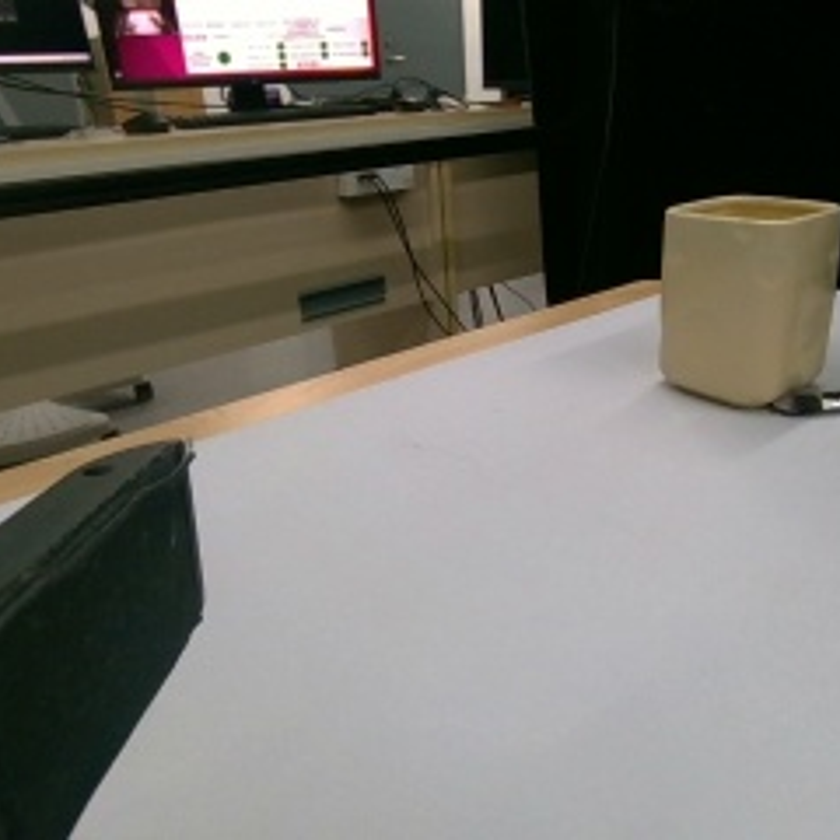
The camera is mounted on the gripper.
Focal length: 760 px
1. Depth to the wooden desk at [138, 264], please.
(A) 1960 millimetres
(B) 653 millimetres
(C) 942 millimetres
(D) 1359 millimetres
D
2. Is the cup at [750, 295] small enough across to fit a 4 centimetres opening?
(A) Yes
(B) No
B
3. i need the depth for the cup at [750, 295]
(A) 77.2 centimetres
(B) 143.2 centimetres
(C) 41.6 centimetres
C
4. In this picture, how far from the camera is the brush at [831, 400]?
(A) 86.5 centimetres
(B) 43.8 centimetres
B
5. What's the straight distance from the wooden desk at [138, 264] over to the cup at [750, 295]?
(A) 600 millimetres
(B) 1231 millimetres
B
